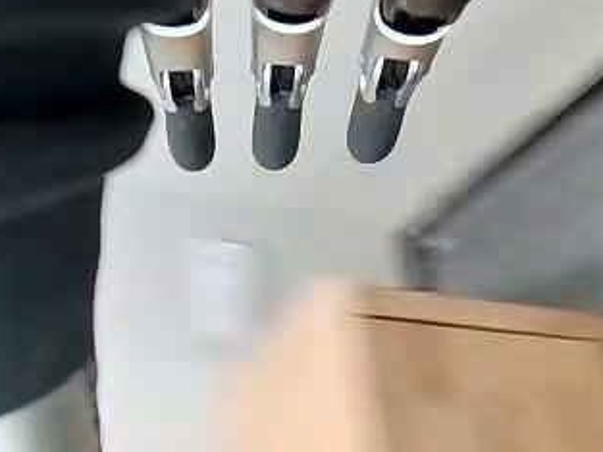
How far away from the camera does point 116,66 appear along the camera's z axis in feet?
0.20

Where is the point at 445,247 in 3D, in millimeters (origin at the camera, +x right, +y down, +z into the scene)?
(229, 37, 965)

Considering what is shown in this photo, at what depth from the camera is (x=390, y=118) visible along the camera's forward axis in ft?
0.55

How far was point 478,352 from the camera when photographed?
0.58 metres

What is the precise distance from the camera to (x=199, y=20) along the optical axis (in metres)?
0.13

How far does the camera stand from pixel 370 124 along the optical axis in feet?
0.55

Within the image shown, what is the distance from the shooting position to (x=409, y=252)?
3.327ft

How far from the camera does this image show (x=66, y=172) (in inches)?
2.25

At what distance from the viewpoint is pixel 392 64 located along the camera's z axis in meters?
0.14

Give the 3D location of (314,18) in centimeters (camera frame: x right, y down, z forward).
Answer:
(0.3, -4.8, 14.5)

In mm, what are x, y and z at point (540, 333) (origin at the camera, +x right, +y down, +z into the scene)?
(248, 115, 630)

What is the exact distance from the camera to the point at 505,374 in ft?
1.92

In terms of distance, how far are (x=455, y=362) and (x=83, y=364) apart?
0.53m

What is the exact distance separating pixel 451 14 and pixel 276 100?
0.191 ft
